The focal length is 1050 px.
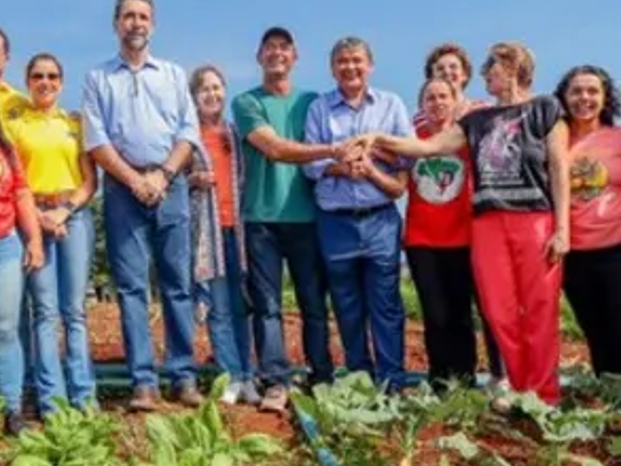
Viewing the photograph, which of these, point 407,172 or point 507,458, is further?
point 407,172

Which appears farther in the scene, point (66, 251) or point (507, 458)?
point (66, 251)

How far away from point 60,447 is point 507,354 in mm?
1962

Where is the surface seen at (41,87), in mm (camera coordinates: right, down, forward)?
(-1213, -649, 4691)

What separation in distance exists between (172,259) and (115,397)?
1044 mm

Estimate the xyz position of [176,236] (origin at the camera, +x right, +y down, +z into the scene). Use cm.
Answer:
(-61, 2, 477)

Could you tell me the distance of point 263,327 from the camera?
505cm

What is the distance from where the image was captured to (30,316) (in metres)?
4.72

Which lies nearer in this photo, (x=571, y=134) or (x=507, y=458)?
(x=507, y=458)

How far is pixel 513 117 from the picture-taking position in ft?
14.9

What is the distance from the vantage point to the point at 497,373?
17.0 ft

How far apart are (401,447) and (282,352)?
1.55 meters

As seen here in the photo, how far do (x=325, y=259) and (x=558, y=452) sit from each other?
185 cm

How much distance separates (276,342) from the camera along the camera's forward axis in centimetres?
496

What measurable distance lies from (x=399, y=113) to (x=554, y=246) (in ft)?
3.30

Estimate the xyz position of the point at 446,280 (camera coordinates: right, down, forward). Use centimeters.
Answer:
(62, 22, 488)

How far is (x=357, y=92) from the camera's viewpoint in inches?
192

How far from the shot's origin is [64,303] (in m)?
4.71

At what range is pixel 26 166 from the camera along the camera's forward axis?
4.59 meters

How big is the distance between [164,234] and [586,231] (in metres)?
1.85

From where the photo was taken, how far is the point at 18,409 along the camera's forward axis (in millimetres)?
4299
